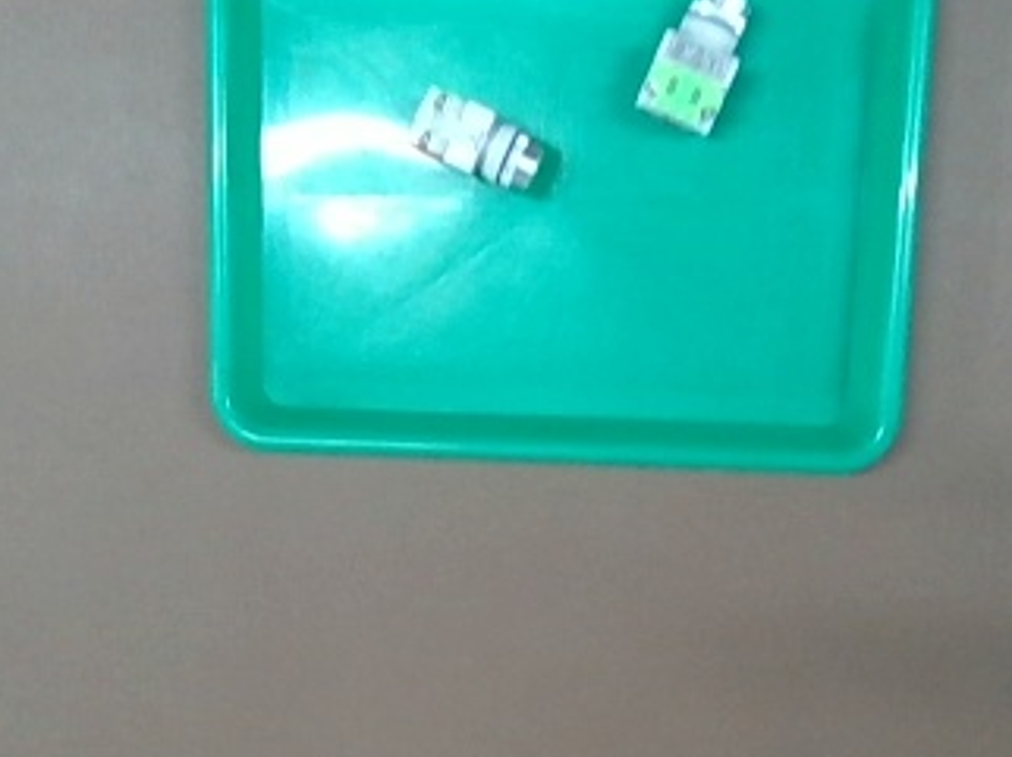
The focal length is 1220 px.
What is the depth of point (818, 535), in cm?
62.0
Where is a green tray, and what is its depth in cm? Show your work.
Pixel: (693, 303)
Endpoints: (213, 170), (913, 200)
Apparent size = √((913 - 213)² + (200 - 170)²) = 701 px
Physical size ≈ 33.5 cm
Depth = focal length × physical size / apparent size = 1220 × 33.5 / 701 = 58.3 cm
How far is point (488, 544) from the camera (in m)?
0.635
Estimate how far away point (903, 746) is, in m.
0.635
